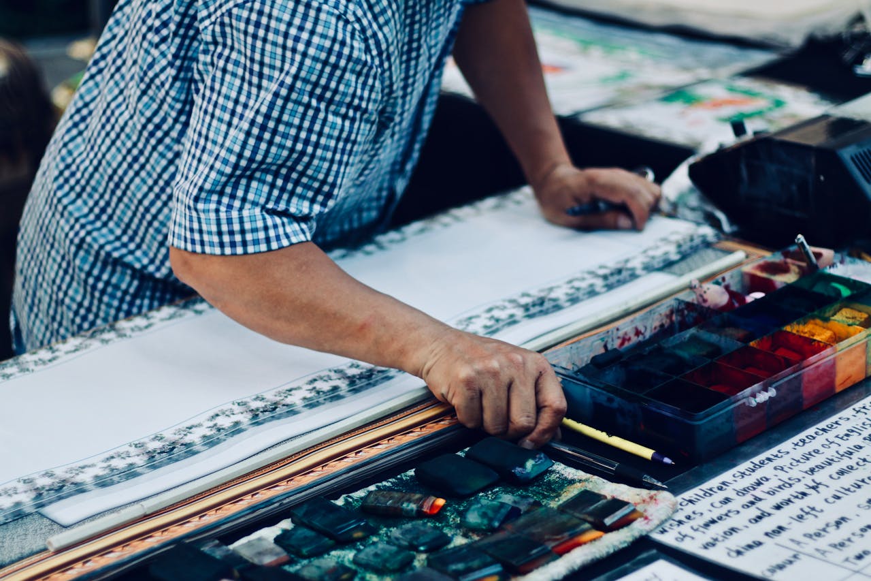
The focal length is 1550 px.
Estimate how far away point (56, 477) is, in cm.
110.7
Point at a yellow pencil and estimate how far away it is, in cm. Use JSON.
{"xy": [618, 441], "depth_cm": 111.3}
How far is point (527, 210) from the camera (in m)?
1.605
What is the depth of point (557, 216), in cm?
154.0
